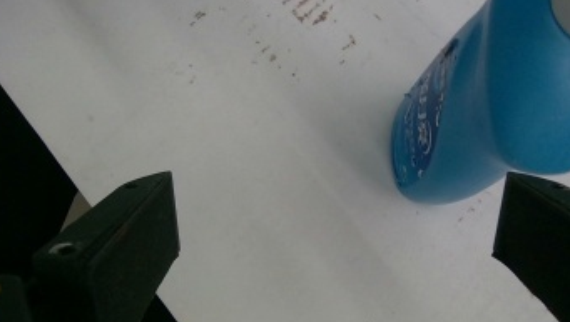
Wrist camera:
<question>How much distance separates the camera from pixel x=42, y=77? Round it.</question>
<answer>approximately 31 cm</answer>
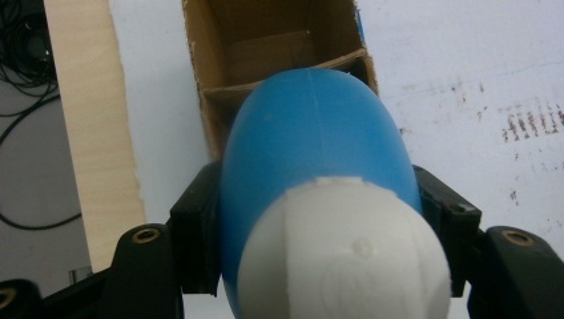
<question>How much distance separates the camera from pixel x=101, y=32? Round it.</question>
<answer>approximately 34 cm</answer>
